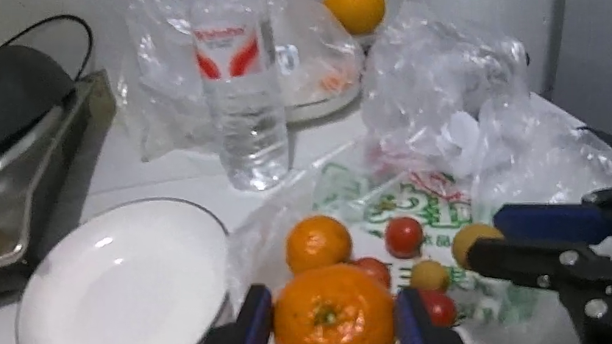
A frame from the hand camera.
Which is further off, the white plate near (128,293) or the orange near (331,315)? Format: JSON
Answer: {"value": "white plate"}
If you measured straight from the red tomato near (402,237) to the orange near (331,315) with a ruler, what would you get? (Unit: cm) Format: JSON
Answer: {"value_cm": 15}
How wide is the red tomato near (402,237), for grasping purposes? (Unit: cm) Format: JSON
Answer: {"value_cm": 3}
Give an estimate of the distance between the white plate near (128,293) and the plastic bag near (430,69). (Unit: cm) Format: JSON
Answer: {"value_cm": 30}
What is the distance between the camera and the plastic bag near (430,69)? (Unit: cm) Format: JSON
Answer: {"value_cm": 29}
